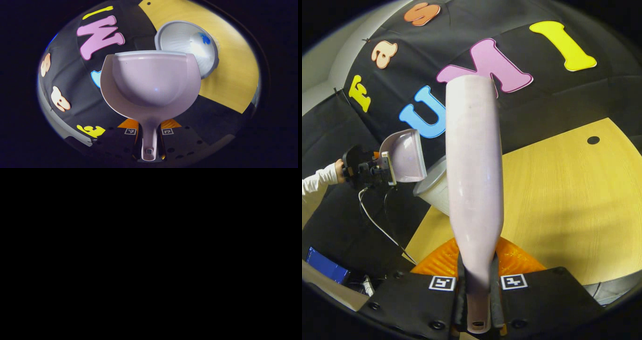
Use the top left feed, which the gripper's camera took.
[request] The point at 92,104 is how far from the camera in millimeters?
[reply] 406
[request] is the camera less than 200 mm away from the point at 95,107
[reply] no
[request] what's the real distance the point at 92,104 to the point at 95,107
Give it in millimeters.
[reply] 32
